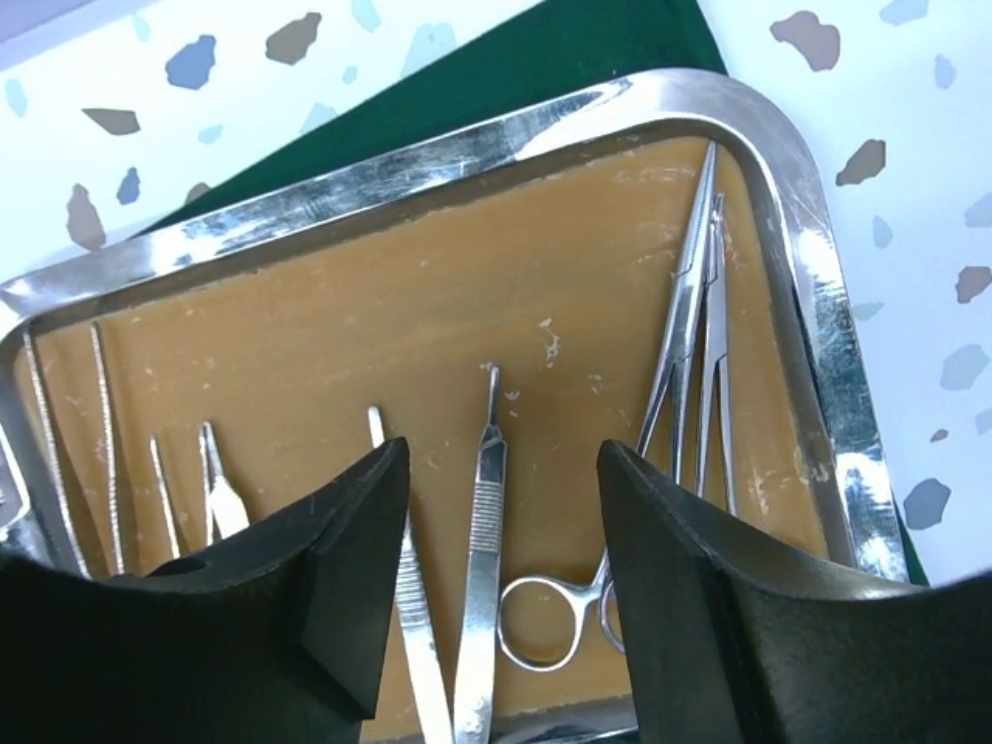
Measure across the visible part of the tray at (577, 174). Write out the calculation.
Real size ≈ 13.1 cm
Edges: (389, 154), (460, 595)
Size in the image = √((460 - 389)² + (595 - 154)²) = 447 px
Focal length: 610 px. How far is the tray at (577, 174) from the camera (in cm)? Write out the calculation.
Depth = focal length · real size / size in the image = 610 · 13.1 / 447 = 17.9 cm
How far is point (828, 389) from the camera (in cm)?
16.3
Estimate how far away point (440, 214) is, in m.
0.172
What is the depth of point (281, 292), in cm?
18.0
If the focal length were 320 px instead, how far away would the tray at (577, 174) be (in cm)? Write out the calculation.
Depth = focal length · real size / size in the image = 320 · 13.1 / 447 = 9.4 cm
